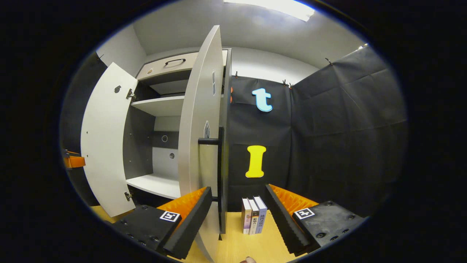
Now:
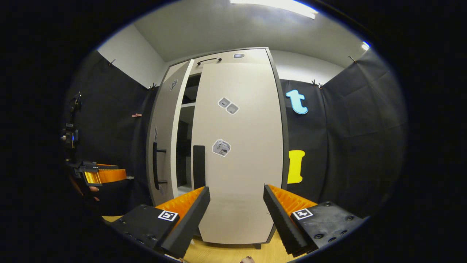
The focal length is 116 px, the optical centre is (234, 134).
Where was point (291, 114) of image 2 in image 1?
[254, 112]
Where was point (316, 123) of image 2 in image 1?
[280, 121]
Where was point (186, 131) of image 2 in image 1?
[153, 124]
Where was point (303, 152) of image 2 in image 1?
[264, 148]
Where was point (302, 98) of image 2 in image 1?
[268, 96]
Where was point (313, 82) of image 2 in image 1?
[283, 81]
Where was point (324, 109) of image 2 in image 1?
[290, 108]
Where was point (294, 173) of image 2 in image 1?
[255, 167]
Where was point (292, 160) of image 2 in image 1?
[253, 155]
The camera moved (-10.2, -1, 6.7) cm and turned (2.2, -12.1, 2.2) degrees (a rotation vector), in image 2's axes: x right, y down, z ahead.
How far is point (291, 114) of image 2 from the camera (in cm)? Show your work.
Match in image 1: (254, 112)
Lens distortion: too large to triangulate
Estimated depth ≈ 89.8 cm
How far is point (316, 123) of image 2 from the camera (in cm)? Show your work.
Match in image 1: (280, 121)
Lens distortion: too large to triangulate
Estimated depth ≈ 84.0 cm
